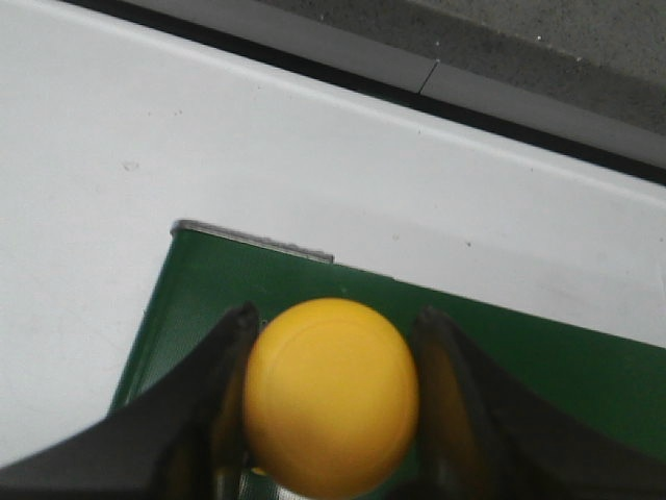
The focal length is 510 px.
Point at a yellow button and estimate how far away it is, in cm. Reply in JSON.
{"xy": [331, 395], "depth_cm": 10.2}
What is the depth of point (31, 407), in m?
0.258
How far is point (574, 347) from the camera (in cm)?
26.7
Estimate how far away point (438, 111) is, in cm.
41.2
